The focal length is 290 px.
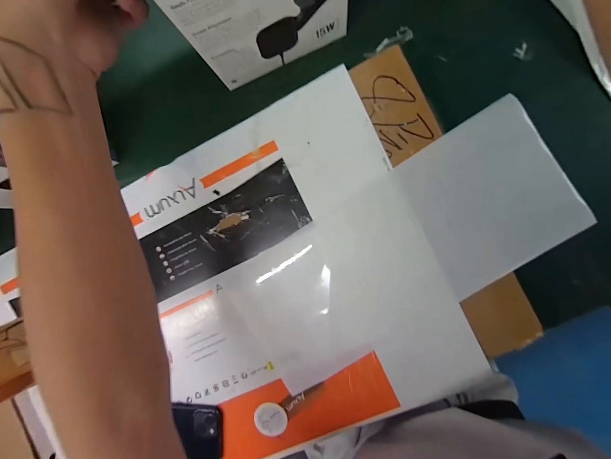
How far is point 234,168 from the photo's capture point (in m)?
0.342

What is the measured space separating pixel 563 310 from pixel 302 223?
30.3 centimetres

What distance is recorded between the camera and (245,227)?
0.345m

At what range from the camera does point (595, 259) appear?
0.982 feet

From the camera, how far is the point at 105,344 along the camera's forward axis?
0.186 m

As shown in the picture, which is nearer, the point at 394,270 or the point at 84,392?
the point at 84,392

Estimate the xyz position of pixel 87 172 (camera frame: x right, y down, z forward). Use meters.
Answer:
(-0.145, -0.038, 0.192)

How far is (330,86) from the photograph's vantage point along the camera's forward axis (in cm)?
31.6

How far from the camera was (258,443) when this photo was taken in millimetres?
362

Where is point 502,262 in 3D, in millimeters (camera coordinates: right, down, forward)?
(213, 36, 311)

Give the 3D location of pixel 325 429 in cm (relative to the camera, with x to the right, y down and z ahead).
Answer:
(2.3, 23.4, 33.9)

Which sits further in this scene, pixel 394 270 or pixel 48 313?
pixel 394 270

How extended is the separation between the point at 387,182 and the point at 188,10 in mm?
236

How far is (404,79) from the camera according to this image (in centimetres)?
31.2

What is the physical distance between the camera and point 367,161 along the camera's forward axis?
320 millimetres

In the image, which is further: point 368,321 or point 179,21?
point 368,321

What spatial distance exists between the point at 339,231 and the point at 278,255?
77 mm

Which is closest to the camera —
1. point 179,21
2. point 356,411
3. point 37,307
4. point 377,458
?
point 37,307

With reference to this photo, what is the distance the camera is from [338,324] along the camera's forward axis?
33.3 cm

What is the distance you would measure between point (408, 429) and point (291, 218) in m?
0.281

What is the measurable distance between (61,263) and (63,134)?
81 millimetres

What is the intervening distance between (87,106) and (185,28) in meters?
0.103

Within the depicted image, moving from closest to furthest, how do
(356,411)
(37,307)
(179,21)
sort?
(37,307) → (179,21) → (356,411)
